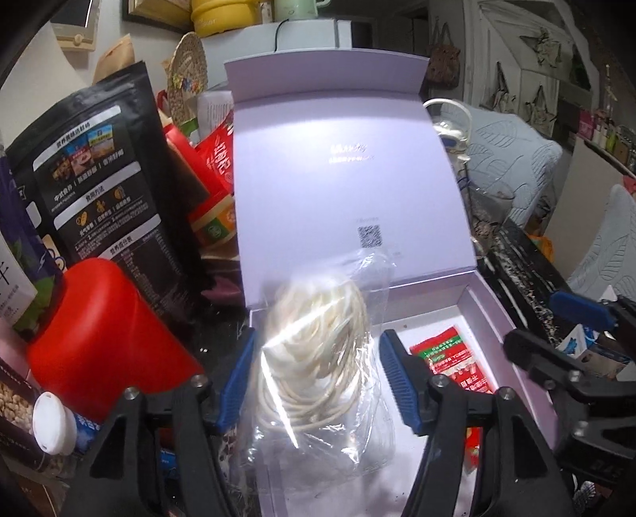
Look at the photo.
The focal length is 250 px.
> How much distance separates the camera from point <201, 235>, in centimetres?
20.6 centimetres
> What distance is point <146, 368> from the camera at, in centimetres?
11.0 centimetres
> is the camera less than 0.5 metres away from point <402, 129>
yes
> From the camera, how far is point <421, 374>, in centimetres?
7.8 centimetres
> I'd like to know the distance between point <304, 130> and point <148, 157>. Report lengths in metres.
0.146 metres
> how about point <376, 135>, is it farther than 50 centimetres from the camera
no
